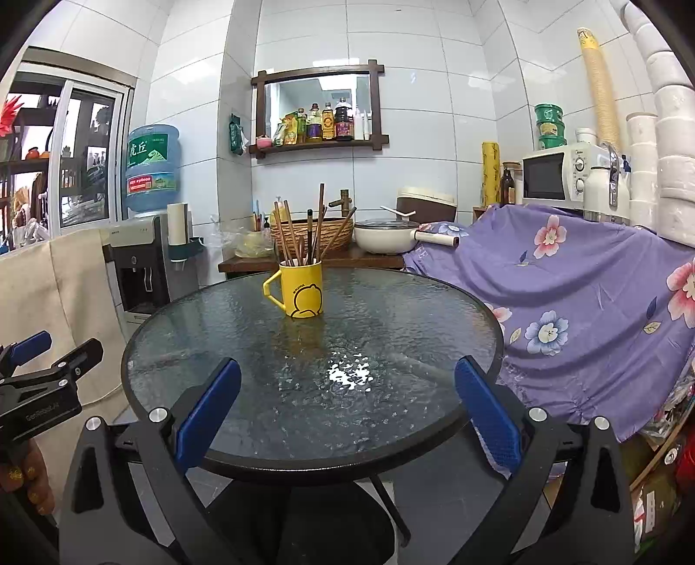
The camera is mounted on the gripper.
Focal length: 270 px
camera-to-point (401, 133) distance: 132.1 centimetres
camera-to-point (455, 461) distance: 76.0 centimetres
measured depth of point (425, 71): 118.9 centimetres
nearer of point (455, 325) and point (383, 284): point (455, 325)
